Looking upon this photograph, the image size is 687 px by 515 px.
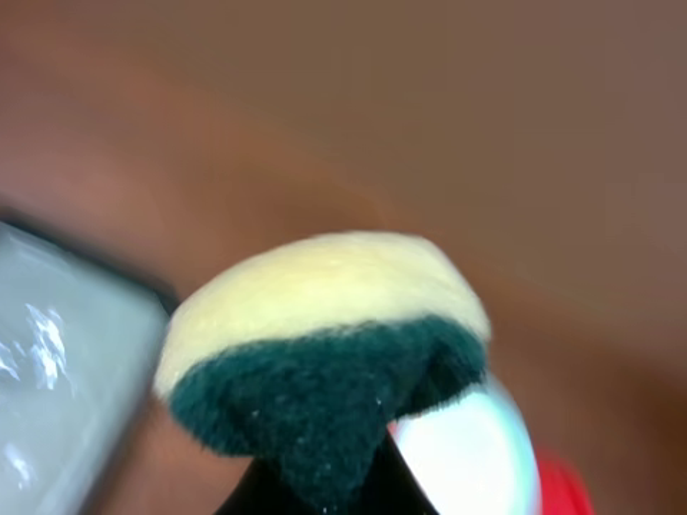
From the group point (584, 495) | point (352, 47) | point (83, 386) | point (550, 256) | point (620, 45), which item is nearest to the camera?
point (83, 386)

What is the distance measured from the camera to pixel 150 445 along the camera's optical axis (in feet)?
1.223

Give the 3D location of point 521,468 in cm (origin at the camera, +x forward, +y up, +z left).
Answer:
(50.6, -23.0, -19.3)

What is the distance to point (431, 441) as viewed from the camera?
19.16 inches

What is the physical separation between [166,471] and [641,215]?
0.558 metres

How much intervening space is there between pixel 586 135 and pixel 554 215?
0.123 metres

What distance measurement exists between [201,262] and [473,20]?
0.336 meters

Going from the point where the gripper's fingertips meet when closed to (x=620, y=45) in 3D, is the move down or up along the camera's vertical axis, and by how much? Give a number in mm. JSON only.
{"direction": "up", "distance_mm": 212}

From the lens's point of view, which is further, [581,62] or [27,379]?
[581,62]

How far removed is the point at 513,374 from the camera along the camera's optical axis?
1.933ft

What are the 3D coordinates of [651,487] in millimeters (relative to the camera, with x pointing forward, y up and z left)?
(619, -304, -408)

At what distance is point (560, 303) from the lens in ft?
2.264

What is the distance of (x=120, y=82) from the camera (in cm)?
50.8

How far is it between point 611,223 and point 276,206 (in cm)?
39.6

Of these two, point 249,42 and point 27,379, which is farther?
point 249,42

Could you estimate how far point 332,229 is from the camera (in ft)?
1.820

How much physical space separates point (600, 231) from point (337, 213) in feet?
1.053

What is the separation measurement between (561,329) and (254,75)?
1.757 feet

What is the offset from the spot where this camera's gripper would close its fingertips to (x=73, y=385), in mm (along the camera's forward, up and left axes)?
(267, -68, 212)

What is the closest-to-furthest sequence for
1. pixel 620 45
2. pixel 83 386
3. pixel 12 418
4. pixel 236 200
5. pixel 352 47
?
pixel 12 418 < pixel 83 386 < pixel 620 45 < pixel 352 47 < pixel 236 200

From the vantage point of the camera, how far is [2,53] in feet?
1.502

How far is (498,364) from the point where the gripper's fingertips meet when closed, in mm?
538

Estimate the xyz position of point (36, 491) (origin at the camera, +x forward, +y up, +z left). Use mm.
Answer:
(324, -168, 221)

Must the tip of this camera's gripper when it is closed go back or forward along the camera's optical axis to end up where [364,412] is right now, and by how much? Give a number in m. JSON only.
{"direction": "back", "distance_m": 0.048}

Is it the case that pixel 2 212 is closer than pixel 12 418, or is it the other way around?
pixel 12 418

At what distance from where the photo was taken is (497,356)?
58.9cm

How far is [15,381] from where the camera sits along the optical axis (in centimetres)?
34.6
